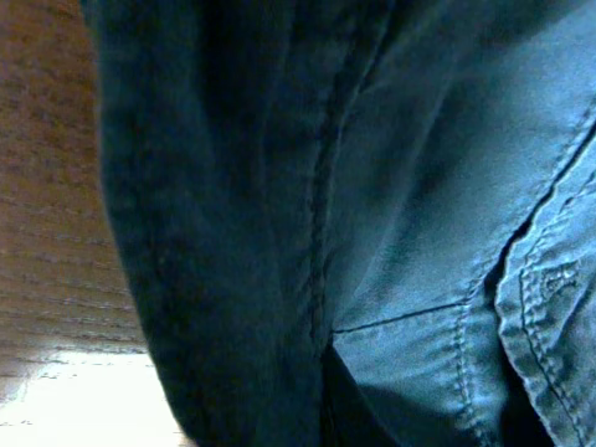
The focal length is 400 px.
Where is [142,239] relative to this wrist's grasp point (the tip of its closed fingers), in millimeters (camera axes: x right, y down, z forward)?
(-27, -31, -24)

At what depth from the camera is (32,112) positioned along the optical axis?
61 millimetres

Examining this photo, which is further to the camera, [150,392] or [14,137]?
[150,392]

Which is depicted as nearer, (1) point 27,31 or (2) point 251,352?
(1) point 27,31

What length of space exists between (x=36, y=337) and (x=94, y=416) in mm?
24

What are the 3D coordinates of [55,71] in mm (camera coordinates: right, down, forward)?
(-37, -23, 60)

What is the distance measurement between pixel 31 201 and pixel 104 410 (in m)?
0.049

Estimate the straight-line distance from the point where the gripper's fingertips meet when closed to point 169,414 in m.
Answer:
0.031

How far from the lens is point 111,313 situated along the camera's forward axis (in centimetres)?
7.9

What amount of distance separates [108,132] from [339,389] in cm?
5.8

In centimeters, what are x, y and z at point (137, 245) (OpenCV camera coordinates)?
(-2.9, 0.4, 7.2)

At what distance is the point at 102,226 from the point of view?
7.2 centimetres

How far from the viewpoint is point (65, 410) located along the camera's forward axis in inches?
3.25

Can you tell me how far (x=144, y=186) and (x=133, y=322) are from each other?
0.098ft

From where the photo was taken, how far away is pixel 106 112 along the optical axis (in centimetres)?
6.4

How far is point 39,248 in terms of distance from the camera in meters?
0.069

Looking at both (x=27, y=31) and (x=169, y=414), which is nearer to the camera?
(x=27, y=31)

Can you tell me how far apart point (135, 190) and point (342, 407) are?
0.162 ft

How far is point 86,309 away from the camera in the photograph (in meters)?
0.077

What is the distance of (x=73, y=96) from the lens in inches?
2.45

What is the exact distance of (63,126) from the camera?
0.208 ft

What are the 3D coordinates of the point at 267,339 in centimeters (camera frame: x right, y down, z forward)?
(-0.6, 2.3, 8.1)
